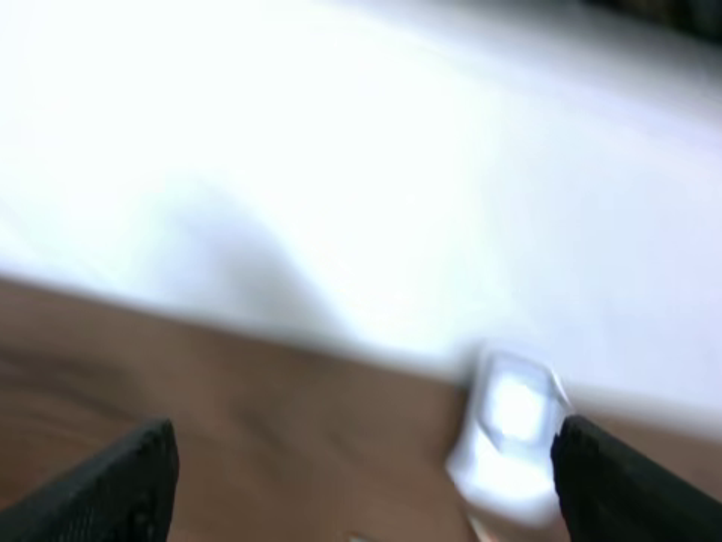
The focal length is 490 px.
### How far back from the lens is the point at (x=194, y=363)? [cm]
approximately 52.4 cm

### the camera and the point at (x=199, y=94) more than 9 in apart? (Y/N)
Y

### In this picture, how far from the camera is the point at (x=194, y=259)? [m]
approximately 0.486 m

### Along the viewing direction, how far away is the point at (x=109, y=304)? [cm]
approximately 54.6 cm

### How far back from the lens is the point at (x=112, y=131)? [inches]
approximately 15.7 in

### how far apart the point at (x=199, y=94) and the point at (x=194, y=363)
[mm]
approximately 285 mm

